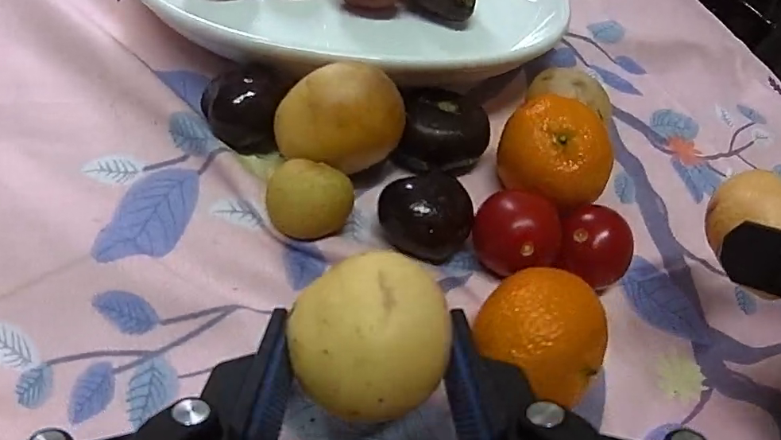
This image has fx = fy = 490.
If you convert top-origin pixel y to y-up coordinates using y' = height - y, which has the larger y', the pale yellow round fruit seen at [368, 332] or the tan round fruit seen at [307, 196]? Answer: The tan round fruit.
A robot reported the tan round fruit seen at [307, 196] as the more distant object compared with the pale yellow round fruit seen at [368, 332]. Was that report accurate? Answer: Yes.
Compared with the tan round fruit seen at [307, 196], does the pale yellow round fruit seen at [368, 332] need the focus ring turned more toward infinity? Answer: No.
